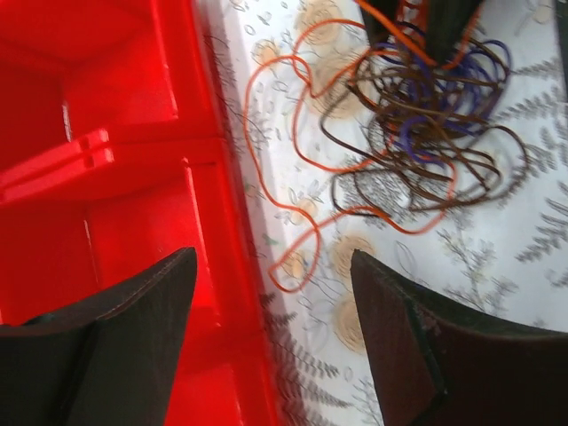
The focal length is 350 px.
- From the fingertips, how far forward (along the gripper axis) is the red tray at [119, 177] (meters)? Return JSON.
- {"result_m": 0.073}
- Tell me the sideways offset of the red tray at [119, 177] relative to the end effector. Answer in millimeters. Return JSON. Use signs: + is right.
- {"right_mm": -97}
